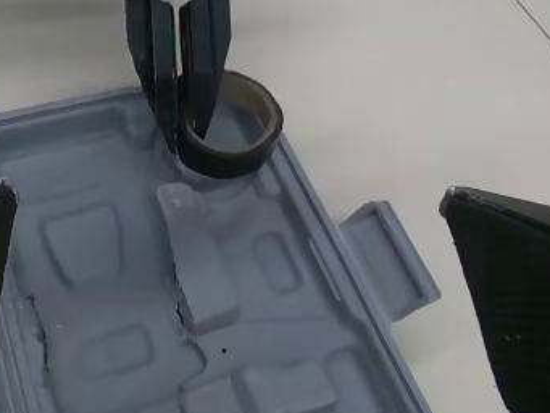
Point 44,405 vs point 286,255, which is nearer the lens?
Point 44,405.
Estimate depth: point 512,229. (Unit: millimeters)
89 mm.
How far away from the viewer does point 460,216 sit? (Unit: millimeters)
104 mm.
How far away from the viewer does point 294,378 sit? (Unit: millimeters)
216 mm.
What distance separates point 371,213 from the camera? (Unit: millimeters)
236 mm.
is the camera less than 100 mm away from point 158,279
(Y/N)
N.
